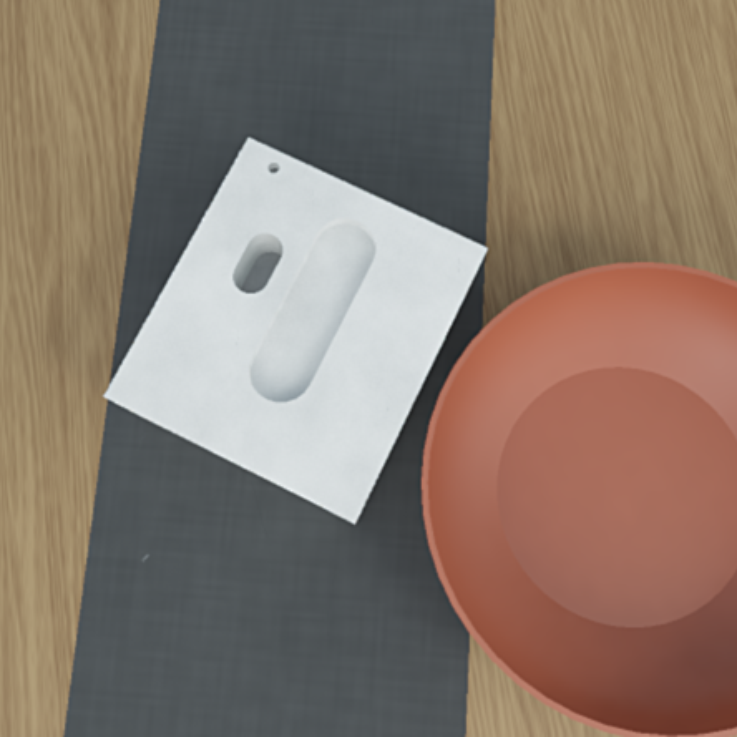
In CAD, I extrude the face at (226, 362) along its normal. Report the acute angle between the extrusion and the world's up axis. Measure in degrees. 0
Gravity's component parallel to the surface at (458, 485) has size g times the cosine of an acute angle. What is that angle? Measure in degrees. 49
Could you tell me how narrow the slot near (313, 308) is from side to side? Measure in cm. 3
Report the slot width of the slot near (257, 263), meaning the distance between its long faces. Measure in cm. 2
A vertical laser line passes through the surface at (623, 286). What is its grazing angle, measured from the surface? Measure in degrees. 24
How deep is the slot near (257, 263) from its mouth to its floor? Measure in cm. 3
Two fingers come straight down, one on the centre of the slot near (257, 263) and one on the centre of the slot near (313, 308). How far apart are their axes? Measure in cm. 4
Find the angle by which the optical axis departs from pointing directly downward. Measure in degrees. 10
